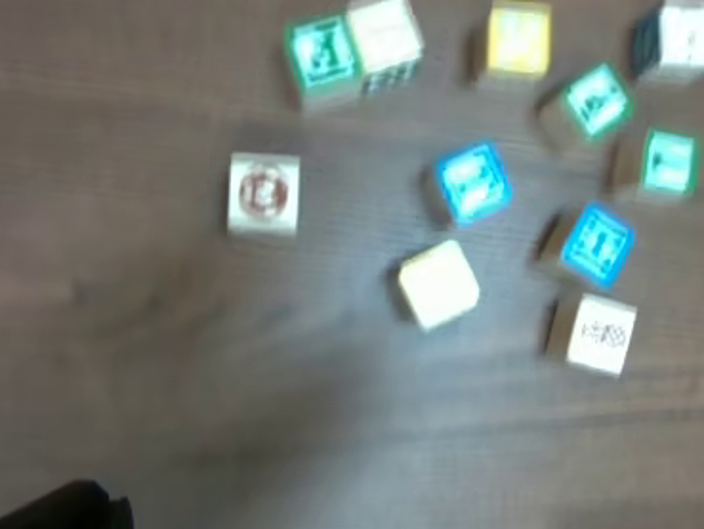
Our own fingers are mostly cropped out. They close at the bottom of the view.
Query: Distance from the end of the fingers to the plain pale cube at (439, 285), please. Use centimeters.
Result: 20.0cm
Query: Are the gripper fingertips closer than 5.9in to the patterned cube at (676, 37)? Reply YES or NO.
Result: NO
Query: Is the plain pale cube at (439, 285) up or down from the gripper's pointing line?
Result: down
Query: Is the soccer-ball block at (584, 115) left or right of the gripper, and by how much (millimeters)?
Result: 84mm to the right
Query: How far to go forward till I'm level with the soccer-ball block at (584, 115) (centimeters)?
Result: 24.3cm
